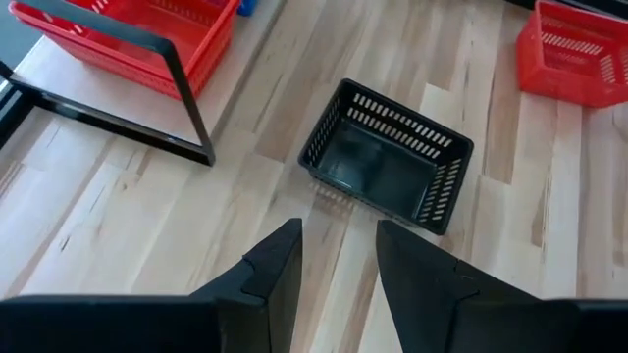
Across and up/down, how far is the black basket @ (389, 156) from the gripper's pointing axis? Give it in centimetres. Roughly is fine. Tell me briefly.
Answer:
Move 8 centimetres right and 5 centimetres down.
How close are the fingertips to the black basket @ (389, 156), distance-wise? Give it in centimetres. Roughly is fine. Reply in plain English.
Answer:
Straight-line range from the fingertips to the black basket @ (389, 156): 29 centimetres.
